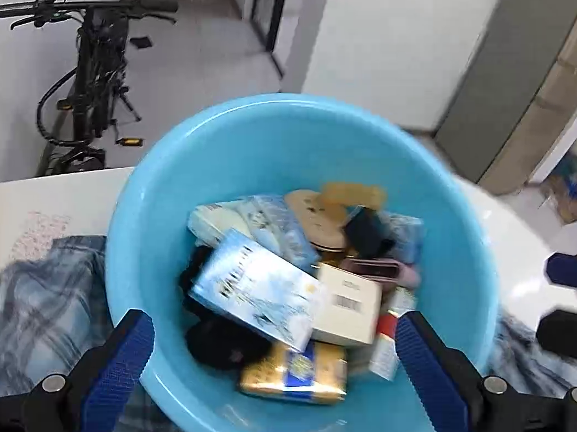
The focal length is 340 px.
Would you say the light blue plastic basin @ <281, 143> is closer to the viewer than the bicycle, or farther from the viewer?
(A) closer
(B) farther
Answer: (A)
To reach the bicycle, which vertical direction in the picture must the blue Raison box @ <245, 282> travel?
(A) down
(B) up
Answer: (B)
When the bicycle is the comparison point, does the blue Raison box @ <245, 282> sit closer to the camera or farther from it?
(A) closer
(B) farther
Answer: (A)
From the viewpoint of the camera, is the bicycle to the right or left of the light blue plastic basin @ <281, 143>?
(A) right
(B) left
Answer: (B)
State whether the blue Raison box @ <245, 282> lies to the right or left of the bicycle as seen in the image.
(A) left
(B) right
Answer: (B)
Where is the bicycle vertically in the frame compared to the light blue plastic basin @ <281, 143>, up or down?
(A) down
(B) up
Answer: (B)
